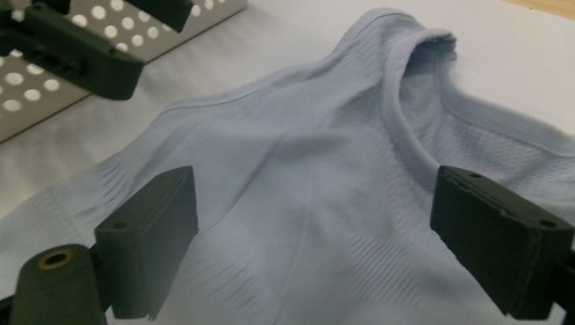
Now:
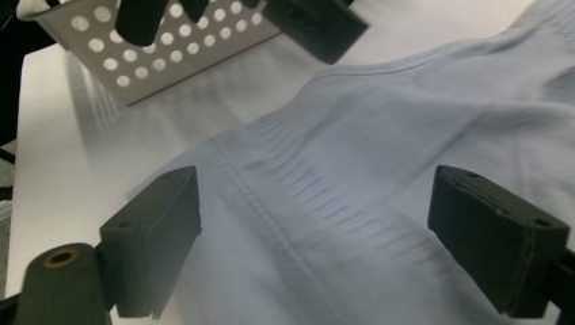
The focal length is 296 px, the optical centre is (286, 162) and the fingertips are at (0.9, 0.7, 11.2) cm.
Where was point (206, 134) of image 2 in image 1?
[57, 178]
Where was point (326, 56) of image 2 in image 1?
[116, 96]
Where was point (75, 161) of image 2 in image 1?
out of view
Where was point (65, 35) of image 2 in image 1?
out of view
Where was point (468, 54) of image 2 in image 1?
[287, 82]
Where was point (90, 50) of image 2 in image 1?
out of view
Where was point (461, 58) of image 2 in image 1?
[282, 86]
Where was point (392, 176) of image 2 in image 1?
[214, 207]
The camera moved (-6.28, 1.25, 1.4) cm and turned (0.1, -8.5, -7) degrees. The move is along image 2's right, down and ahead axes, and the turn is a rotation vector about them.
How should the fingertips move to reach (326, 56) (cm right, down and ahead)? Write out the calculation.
Match in image 1: (116, 96)
Lens distortion: small
Corrected for the turn = (116, 96) rotated by (-0.1, 8.5, 7) degrees = (179, 85)
Parallax in x = 179 - 326 = -147 px
Pixels from centre = 179 - 286 = -107 px
Depth = (focal length * move right - pixels from centre * move ahead) / parallax = (296 * (-6.28) - (-107) * 1.4) / (-147) = (-1858.88 - (-149.8)) / (-147) = -1709.08 / (-147) = 11.6 cm
Right of the camera = (x - centre x) * depth / focal length = (326 - 286) * 11.6 / 296 = 1.6 cm
Down from the camera = (y - centre y) * depth / focal length = (56 - 162) * 11.6 / 296 = -4.2 cm
From the fingertips = (right, down, depth) - fingertips = (1.6, -4.2, 11.6) - (0.9, 0.7, 11.2) = (0.7, -4.9, 0.4) cm
Between the fingers? no
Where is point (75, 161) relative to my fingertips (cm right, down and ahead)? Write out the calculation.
Match in image 1: out of view, so can't triangulate
Estimated depth ~ 21.7 cm
Right of the camera ~ -15.7 cm
Down from the camera ~ 0.0 cm
From the fingertips = (right, down, depth) - fingertips = (-15.7, 0.0, 21.7) - (0.9, 0.7, 11.2) = (-16.6, -0.7, 10.5) cm
Between the fingers? no
